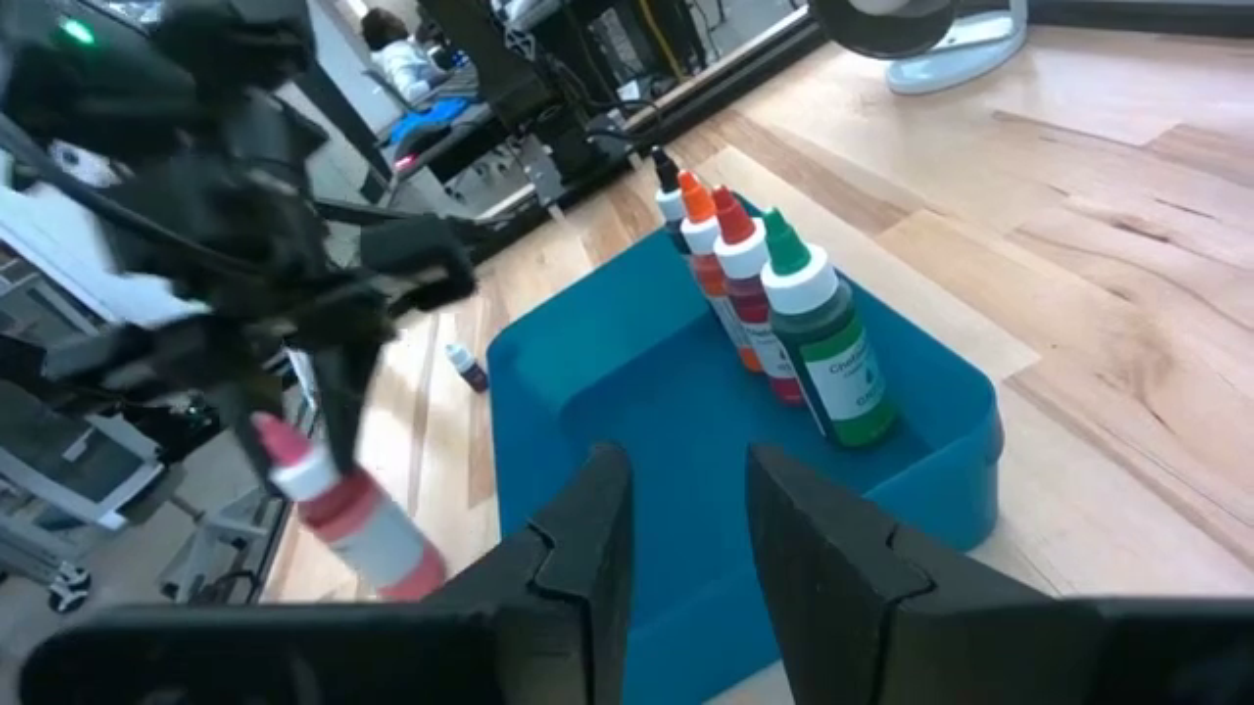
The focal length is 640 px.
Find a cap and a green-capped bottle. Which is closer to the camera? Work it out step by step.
Cap: pixel (733, 218), depth: about 27.8 cm
Green-capped bottle: pixel (816, 324), depth: about 24.8 cm
Compare the depths: 24.8 < 27.8
Closer to the camera: green-capped bottle
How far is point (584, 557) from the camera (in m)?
0.067
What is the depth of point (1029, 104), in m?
0.423
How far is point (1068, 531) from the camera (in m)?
0.225
